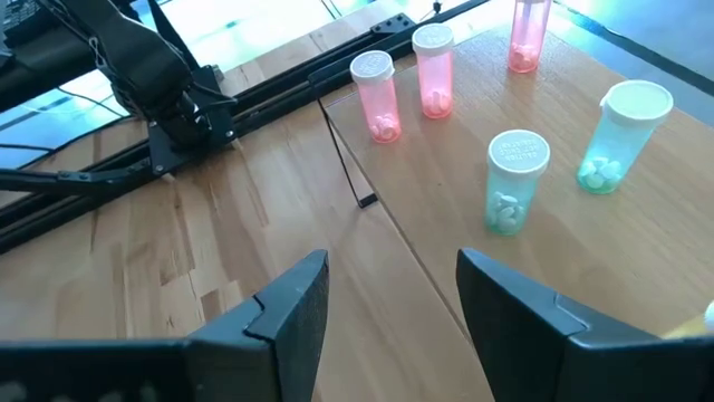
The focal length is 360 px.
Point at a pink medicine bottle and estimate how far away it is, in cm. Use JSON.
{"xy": [432, 38], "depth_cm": 22.7}
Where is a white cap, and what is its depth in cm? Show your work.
Pixel: (519, 150)
Opposite edges: (489, 154), (549, 154)
Size in pixels = 549 - 489 = 60 px
Actual size ≈ 2.6 cm
Depth = focal length × actual size / size in pixels = 360 × 2.6 / 60 = 15.6 cm
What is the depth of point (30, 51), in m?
0.683
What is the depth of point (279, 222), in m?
0.431
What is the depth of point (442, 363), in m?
0.312
